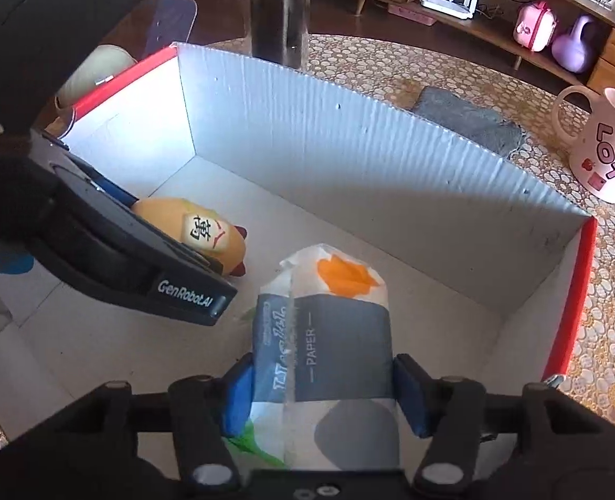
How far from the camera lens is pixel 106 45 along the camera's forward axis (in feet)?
0.991

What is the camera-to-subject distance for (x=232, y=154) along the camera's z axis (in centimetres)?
28.7

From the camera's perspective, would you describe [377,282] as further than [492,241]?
No

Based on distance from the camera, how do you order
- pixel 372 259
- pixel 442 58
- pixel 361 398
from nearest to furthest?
pixel 361 398 < pixel 372 259 < pixel 442 58

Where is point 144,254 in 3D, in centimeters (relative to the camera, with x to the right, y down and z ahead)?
(-4.7, 0.1, 10.6)

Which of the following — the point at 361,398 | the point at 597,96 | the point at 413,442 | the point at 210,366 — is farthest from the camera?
the point at 597,96

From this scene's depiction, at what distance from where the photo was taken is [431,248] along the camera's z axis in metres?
0.231

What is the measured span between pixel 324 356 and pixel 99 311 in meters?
0.175

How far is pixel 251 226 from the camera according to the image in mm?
274

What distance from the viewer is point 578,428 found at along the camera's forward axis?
0.208 feet

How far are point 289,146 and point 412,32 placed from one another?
1.691 m

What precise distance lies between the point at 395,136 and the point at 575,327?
12.7 centimetres

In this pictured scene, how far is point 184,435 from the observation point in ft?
0.218

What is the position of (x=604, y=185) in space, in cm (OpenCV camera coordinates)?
(29.0, -6.9, 30.0)

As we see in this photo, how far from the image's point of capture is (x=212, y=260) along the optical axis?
0.205 m

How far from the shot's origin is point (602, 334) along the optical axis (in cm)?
22.8

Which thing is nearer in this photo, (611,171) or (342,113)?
(342,113)

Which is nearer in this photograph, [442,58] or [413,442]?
[413,442]

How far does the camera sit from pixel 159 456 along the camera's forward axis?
18.3 centimetres

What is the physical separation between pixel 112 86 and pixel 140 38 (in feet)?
6.063

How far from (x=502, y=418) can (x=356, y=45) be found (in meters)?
0.488

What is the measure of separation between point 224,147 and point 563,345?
0.256 m

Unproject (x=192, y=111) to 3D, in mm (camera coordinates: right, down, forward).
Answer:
(-88, -106, 277)
